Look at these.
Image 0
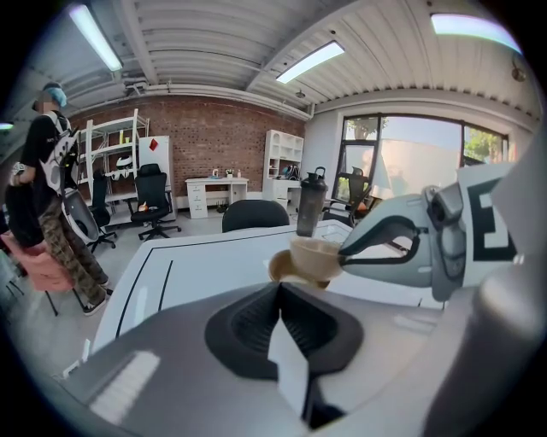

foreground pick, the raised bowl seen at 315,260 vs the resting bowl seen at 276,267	The raised bowl.
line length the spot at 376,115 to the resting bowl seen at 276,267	3.60 m.
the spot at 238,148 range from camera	2.73 m.
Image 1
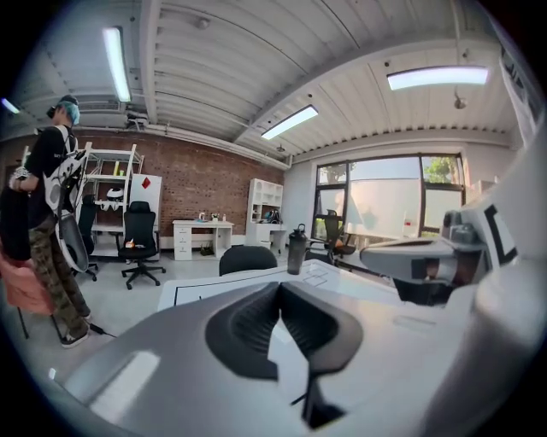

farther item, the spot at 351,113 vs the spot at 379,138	The spot at 379,138.
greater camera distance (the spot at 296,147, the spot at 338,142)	The spot at 296,147.
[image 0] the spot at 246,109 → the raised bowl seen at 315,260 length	3.56 m.
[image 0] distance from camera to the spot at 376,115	1.96 m.
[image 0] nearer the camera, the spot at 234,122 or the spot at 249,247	The spot at 249,247.
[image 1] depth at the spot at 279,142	3.06 m.
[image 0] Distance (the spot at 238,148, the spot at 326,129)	2.28 m.
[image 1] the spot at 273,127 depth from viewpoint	1.99 m.
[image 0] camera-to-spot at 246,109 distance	2.46 m.
